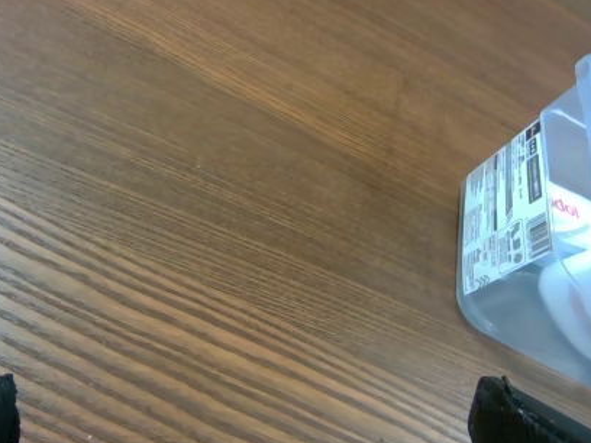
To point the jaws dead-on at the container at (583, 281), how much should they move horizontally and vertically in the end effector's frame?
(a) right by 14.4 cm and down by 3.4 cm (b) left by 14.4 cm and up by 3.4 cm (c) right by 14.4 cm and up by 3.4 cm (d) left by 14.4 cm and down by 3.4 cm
(a)
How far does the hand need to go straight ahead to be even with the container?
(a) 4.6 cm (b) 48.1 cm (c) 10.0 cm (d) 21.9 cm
(c)
